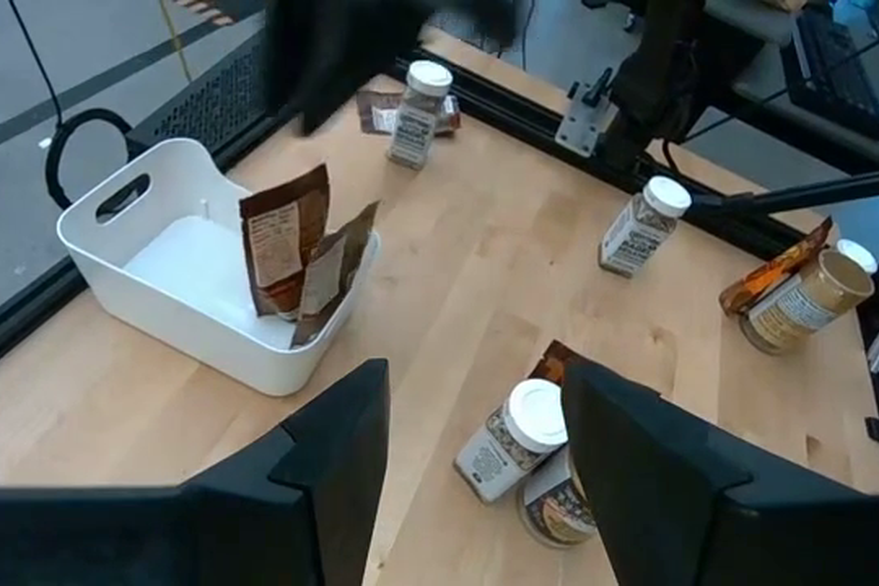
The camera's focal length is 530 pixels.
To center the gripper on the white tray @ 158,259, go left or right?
left
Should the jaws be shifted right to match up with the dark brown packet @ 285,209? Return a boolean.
false
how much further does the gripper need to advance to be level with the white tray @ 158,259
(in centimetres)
32.6
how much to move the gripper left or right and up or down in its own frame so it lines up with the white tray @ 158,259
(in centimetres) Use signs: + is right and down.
[-23.4, 6.4]
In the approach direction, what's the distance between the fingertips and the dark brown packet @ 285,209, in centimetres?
25.4
